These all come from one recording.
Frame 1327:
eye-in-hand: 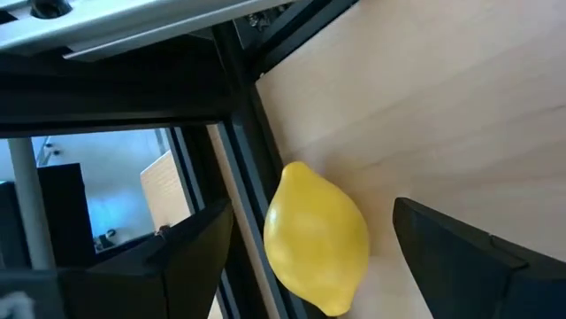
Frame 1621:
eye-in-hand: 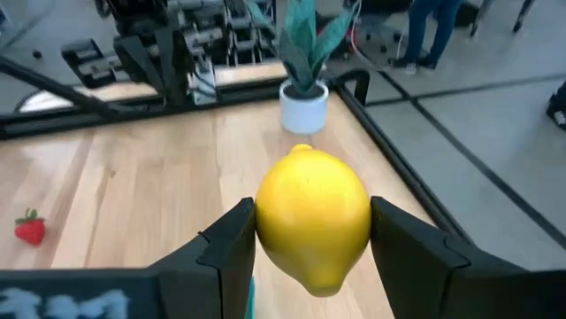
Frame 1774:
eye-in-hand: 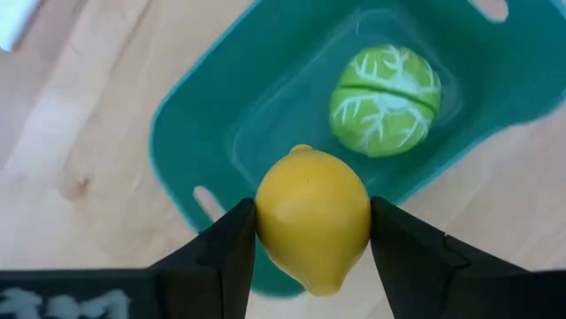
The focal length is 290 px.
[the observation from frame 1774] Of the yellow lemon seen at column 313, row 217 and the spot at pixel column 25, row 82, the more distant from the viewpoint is the spot at pixel column 25, row 82.
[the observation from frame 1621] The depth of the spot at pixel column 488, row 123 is 204.1 cm.
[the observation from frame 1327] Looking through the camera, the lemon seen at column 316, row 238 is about 11.8 cm away.
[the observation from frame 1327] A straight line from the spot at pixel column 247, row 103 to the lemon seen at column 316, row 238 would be 7.7 cm long.
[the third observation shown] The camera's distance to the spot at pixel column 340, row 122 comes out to 12.9 cm.
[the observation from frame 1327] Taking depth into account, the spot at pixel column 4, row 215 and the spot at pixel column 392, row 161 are 36.9 cm apart.
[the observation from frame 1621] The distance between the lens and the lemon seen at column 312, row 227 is 8.9 cm.
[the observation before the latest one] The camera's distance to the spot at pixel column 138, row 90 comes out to 67.2 cm.
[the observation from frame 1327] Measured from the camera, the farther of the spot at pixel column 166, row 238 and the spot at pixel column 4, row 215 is the spot at pixel column 4, row 215.
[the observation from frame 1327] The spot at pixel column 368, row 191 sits 12.2 cm from the camera.
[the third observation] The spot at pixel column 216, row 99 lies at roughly 15.3 cm from the camera.
